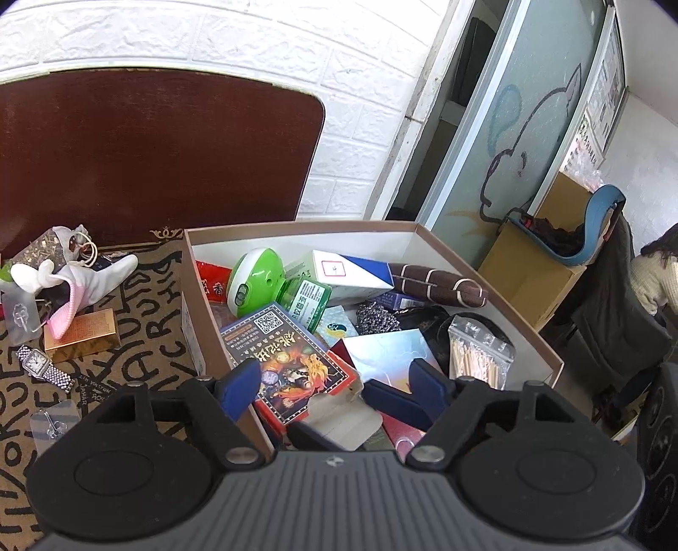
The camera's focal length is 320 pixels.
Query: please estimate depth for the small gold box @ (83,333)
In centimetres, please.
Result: About 21.9 centimetres
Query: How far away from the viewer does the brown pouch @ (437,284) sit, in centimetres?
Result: About 32.3 centimetres
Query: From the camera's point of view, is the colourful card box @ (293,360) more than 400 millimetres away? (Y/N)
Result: N
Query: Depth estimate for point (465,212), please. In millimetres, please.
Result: About 846 millimetres
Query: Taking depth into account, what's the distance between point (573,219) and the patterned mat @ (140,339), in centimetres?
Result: About 140.2 centimetres
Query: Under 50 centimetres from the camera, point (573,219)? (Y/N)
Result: N
